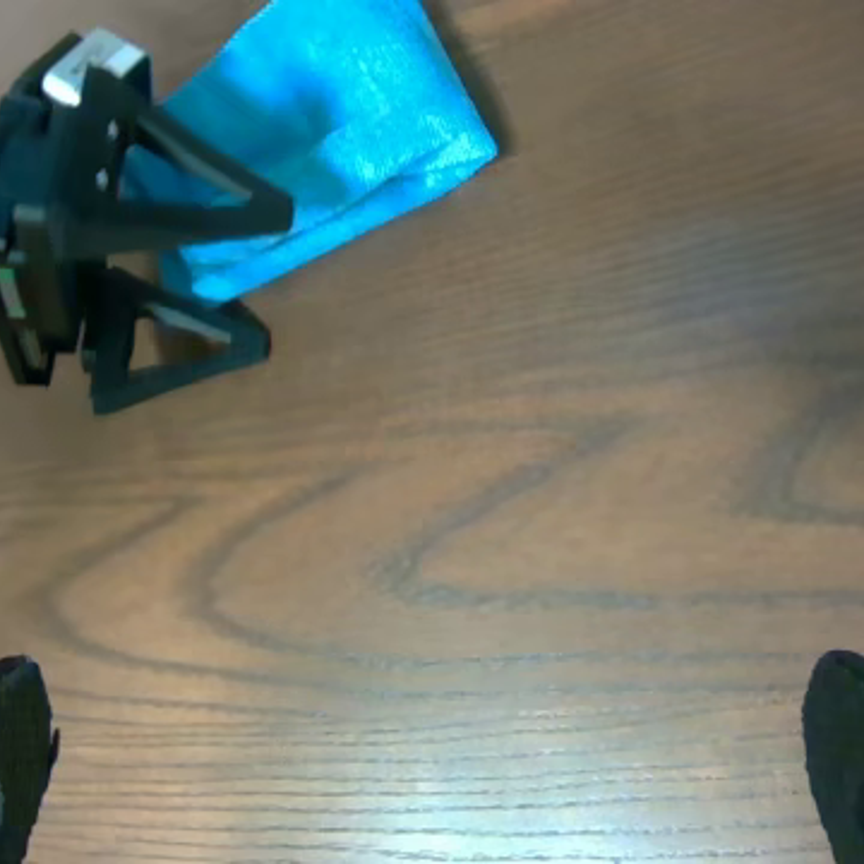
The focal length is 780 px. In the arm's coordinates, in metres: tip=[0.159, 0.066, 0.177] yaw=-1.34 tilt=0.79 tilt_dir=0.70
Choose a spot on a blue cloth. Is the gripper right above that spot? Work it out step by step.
Blue cloth: pixel (330, 99)
Going straight down, the gripper lands at: (650, 661)
Error right in the picture: about -0.111 m
Error up in the picture: about 0.227 m
Picture right, in the arm's axes = (cos(yaw), sin(yaw)) = (cos(-1.34), sin(-1.34)) = (0.229, -0.973)
Picture up, in the arm's axes = (-sin(yaw), cos(yaw)) = (0.973, 0.229)
Move = error right * picture right + error up * picture up = -0.111 * (0.229, -0.973) + 0.227 * (0.973, 0.229) = (0.195, 0.160) m
Goal = tip + move = (0.159, 0.066) + (0.195, 0.160) = (0.354, 0.226) m
Distance to move = sqrt(0.195^2 + 0.160^2) = 0.252 m
Lined up (within 0.02 m)? 0.252 >= 0.02, so no
